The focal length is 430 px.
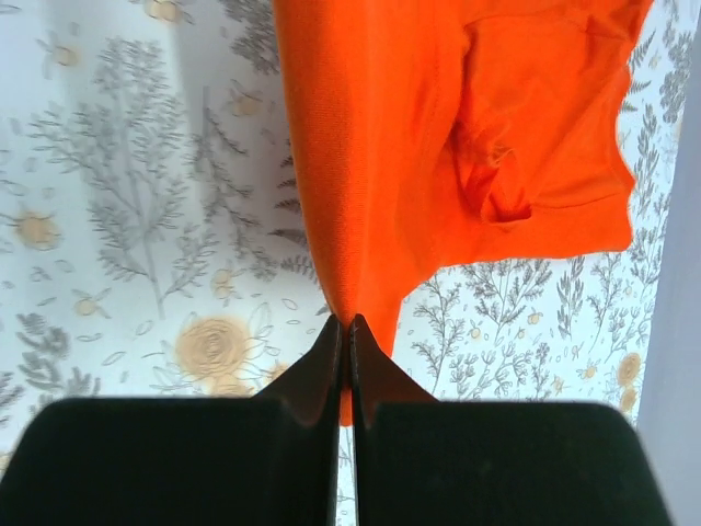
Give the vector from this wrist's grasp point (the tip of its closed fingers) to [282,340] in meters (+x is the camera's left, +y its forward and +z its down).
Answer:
(0.046, 0.147, 0.031)

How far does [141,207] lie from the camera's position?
9.58 inches

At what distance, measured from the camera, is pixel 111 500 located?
0.097 ft

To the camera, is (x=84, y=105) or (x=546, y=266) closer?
(x=84, y=105)

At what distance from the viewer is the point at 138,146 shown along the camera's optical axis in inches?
9.30

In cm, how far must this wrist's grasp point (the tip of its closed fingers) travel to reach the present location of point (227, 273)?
14.5

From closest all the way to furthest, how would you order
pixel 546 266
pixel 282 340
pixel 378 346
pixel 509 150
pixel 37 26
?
pixel 378 346 < pixel 37 26 < pixel 282 340 < pixel 509 150 < pixel 546 266

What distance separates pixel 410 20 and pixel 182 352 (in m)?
0.244

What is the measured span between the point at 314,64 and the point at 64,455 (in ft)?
0.496

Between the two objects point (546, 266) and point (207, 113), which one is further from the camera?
point (546, 266)

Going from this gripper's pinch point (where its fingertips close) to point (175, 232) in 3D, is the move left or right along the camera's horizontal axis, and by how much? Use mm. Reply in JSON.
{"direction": "left", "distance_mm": 102}

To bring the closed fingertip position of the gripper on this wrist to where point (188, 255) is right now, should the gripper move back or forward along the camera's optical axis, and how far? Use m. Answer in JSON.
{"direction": "forward", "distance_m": 0.110}

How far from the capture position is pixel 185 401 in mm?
34

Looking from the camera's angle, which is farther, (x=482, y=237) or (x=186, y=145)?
(x=482, y=237)

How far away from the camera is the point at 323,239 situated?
158mm

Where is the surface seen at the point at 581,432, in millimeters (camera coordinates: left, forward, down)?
(-17, 32, 12)

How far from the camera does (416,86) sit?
0.869 feet

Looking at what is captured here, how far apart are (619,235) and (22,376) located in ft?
1.521

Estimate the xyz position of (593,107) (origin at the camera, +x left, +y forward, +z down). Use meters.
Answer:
(-0.194, 0.342, -0.128)

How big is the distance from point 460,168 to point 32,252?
10.75 inches

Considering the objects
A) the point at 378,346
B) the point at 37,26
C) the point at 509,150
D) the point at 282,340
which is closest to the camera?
the point at 378,346

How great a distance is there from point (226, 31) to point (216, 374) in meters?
0.209

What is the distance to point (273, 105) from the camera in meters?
0.261

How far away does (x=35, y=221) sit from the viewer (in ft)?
0.735

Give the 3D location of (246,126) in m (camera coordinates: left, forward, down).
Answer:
(0.062, 0.257, -0.085)

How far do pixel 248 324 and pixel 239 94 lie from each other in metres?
0.143

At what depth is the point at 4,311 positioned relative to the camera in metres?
0.227
